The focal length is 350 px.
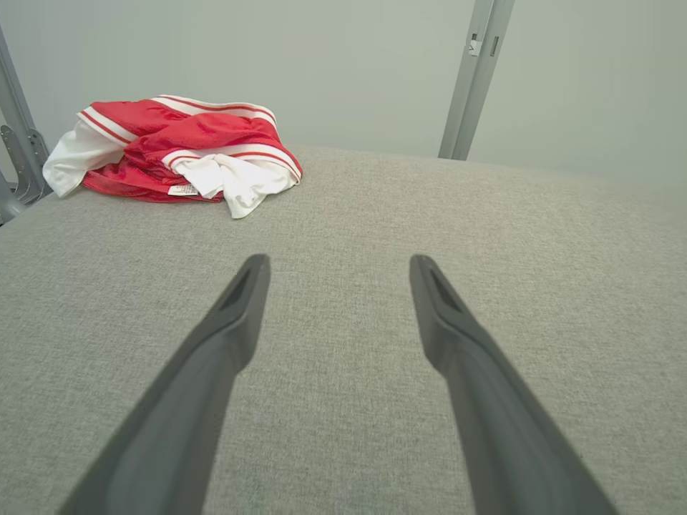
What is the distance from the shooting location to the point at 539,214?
0.353m

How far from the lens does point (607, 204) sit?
396 millimetres

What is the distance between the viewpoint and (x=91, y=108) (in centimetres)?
31.6

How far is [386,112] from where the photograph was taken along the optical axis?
747mm

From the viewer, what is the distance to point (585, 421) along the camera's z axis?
19.6cm

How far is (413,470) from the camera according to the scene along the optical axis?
0.573 ft

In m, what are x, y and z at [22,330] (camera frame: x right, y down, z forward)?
(-0.200, 0.046, 0.205)

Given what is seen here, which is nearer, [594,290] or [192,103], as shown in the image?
[594,290]

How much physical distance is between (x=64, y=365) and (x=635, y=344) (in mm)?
355

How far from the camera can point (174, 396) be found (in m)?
0.063

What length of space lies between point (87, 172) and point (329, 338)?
0.318 metres

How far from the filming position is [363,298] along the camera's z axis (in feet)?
0.806

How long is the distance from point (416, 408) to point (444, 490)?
39 millimetres

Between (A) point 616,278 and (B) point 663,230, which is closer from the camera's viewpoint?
(A) point 616,278

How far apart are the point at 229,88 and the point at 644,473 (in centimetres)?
82.5

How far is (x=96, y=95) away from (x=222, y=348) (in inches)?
36.72

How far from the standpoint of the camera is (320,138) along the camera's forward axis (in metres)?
0.786

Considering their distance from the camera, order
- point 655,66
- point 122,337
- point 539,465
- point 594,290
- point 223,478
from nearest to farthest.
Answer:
point 539,465, point 223,478, point 122,337, point 594,290, point 655,66

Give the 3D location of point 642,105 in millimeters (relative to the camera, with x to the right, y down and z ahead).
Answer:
(625, -317, 720)

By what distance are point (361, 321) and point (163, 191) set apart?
221 millimetres

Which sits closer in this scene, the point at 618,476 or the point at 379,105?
the point at 618,476

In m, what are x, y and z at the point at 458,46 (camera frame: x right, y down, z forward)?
(0.223, -0.411, 0.667)

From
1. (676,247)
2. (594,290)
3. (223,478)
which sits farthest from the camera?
(676,247)
